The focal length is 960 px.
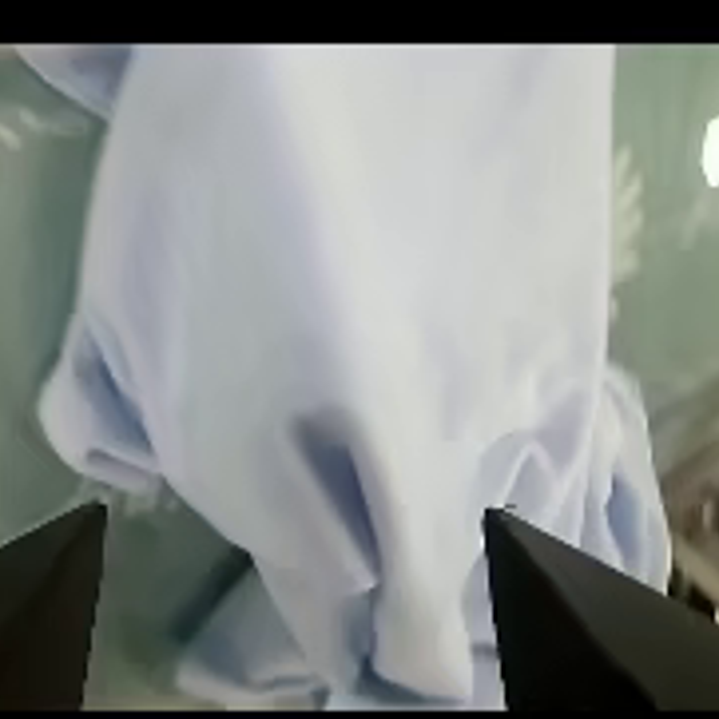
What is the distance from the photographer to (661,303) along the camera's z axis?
47.5 centimetres

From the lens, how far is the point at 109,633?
304 mm

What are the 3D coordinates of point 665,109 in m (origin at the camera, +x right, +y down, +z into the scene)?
(0.127, -0.104, 0.409)

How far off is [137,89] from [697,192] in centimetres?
30.1

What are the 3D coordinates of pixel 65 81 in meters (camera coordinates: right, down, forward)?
(-0.071, -0.068, 0.231)

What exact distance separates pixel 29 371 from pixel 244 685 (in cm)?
16.7

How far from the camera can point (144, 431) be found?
282 millimetres

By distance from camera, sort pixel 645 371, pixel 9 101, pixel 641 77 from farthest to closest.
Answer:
1. pixel 645 371
2. pixel 641 77
3. pixel 9 101

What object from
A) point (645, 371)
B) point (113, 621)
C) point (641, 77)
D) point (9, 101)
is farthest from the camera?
point (645, 371)

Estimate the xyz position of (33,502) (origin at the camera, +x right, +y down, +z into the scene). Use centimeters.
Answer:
(-9.2, 4.0, 26.4)

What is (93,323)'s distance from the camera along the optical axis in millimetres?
256

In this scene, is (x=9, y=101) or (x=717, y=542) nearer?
(x=9, y=101)

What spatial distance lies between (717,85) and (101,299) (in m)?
0.302

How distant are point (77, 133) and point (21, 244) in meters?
0.031

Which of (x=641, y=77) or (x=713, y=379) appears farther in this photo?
(x=713, y=379)

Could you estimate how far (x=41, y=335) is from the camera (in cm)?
24.7

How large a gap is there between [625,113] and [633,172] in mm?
30

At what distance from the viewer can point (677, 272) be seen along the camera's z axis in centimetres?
47.2

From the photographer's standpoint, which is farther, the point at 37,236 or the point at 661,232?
the point at 661,232

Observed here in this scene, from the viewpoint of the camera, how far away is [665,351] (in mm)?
499

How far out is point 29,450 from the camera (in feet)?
0.842

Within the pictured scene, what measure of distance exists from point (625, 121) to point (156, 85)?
219mm

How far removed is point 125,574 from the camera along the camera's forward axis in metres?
0.299
